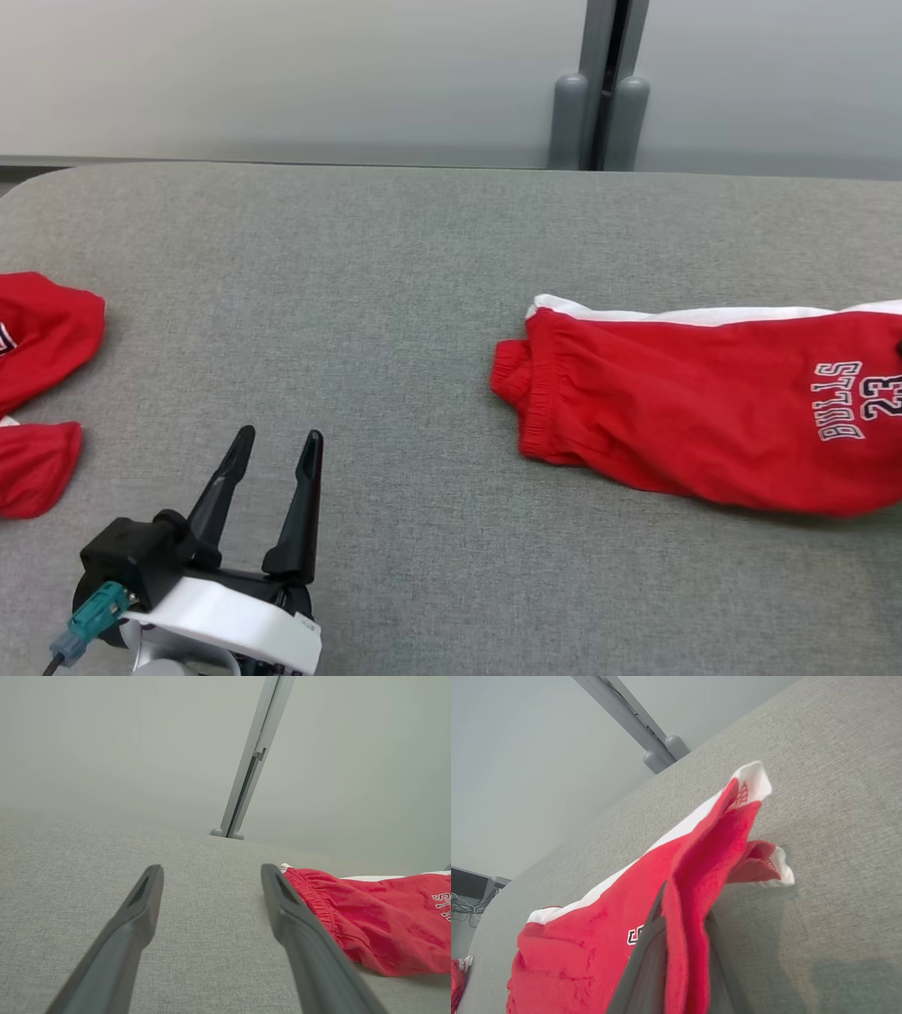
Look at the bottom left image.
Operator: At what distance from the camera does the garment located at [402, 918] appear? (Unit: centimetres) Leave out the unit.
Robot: 27.0
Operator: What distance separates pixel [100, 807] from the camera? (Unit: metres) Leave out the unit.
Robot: 0.675
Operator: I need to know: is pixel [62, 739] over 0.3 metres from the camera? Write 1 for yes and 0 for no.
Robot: 1
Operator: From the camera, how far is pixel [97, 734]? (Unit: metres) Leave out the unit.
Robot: 0.584
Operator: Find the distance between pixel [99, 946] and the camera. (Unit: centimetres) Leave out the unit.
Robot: 6.5
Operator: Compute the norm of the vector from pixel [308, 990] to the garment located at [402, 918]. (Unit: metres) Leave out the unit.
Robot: 0.276
